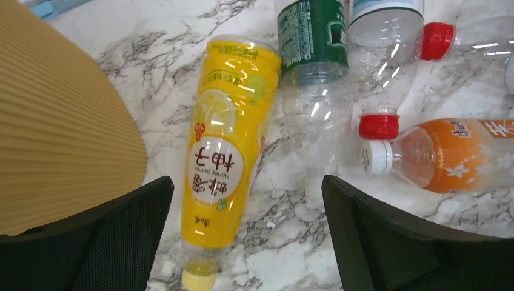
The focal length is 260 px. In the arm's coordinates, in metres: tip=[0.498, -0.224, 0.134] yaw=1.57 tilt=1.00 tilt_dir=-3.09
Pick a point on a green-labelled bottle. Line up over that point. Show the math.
Green-labelled bottle: at (312, 36)
Where the gripper would land: (259, 181)
Gap right in the image ≈ 0.048 m
Gap up in the image ≈ 0.115 m
Image right, in the arm's axes = (cos(yaw), sin(yaw)) = (cos(1.57), sin(1.57)) = (0.001, 1.000)
Image up, in the arm's axes = (-sin(yaw), cos(yaw)) = (-1.000, 0.001)
Move = gap right * image right + gap up * image up = 0.048 * (0.001, 1.000) + 0.115 * (-1.000, 0.001) = (-0.115, 0.048) m
Goal = tip + move = (0.498, -0.224) + (-0.115, 0.048) = (0.383, -0.176) m
Distance to move = sqrt((-0.115)^2 + 0.048^2) = 0.125 m
Lined up before moving (within 0.02 m)? 0.125 >= 0.02, so no
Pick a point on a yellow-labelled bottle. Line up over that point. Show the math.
Yellow-labelled bottle: at (227, 157)
Where the gripper would land: (259, 181)
Gap right in the image ≈ -0.021 m
Gap up in the image ≈ 0.018 m
Image right, in the arm's axes = (cos(yaw), sin(yaw)) = (cos(1.57), sin(1.57)) = (0.001, 1.000)
Image up, in the arm's axes = (-sin(yaw), cos(yaw)) = (-1.000, 0.001)
Move = gap right * image right + gap up * image up = -0.021 * (0.001, 1.000) + 0.018 * (-1.000, 0.001) = (-0.018, -0.021) m
Goal = tip + move = (0.498, -0.224) + (-0.018, -0.021) = (0.480, -0.245) m
Distance to move = sqrt((-0.018)^2 + (-0.021)^2) = 0.028 m
Lined up before moving (within 0.02 m)? 0.028 >= 0.02, so no
